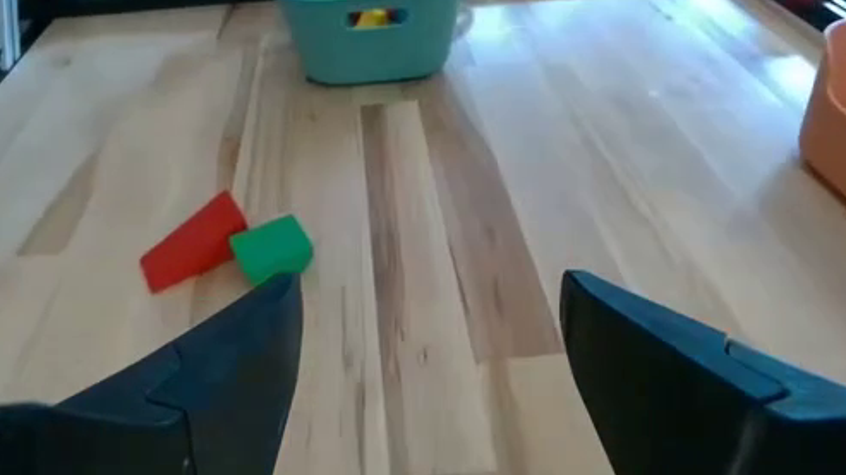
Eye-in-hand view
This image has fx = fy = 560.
<question>What's the fingertip-to-target distance if the target is the red block near (193, 251), in millimeters? Reply in plain English.</question>
<answer>The distance separating the red block near (193, 251) from the fingertips is 233 mm.</answer>
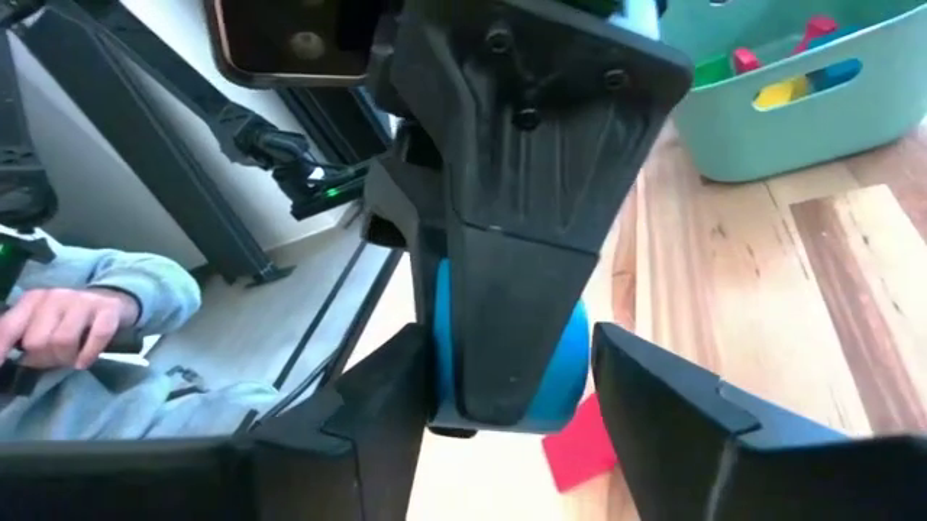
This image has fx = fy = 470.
<question>What's the fingertip-to-target distance if the target is the blue block near (835, 74), in millimeters? Reply in plain English.</question>
<answer>The distance separating the blue block near (835, 74) from the fingertips is 272 mm.</answer>
